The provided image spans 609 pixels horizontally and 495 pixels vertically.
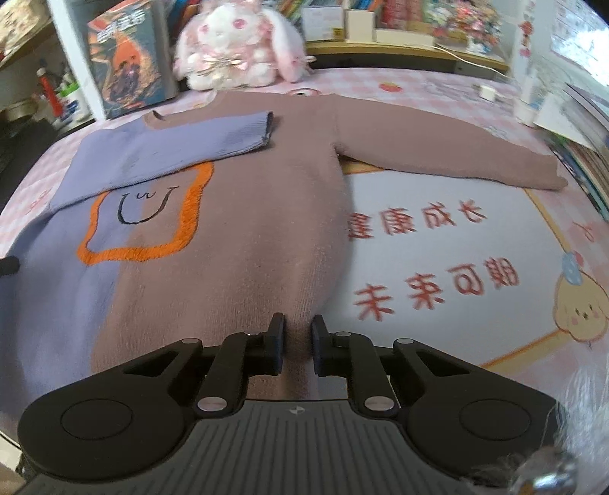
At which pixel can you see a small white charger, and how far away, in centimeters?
(486, 91), 34.5 centimeters

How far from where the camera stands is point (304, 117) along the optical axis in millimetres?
299

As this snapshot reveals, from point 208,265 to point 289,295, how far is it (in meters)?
0.056

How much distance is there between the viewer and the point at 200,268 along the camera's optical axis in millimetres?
171

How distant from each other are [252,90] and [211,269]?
35.8 centimetres

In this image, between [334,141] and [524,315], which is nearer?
[524,315]

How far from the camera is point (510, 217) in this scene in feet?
0.669

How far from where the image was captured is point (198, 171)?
239 millimetres

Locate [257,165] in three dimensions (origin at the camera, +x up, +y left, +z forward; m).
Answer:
(0.074, 0.031, 0.229)

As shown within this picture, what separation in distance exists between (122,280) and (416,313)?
19.8 centimetres

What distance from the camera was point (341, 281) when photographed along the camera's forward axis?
0.599ft

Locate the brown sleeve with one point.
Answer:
(456,156)

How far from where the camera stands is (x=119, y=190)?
25.4 cm

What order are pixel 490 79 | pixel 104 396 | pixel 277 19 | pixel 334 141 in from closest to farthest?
pixel 104 396
pixel 334 141
pixel 277 19
pixel 490 79

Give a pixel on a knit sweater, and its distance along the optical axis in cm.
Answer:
[247, 190], 21.1 cm

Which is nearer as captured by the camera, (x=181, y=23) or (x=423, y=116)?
(x=423, y=116)

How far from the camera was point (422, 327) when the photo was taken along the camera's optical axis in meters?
0.161

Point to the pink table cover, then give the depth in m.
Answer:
(437, 248), 0.194 m

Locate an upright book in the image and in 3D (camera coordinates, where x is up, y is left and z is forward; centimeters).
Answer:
(125, 57), at (35.6, 30.5, 35.3)

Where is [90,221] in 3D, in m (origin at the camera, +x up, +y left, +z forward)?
(0.030, 0.191, 0.216)

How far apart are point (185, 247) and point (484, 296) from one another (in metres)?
0.210

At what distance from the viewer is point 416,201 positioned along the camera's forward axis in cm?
22.3
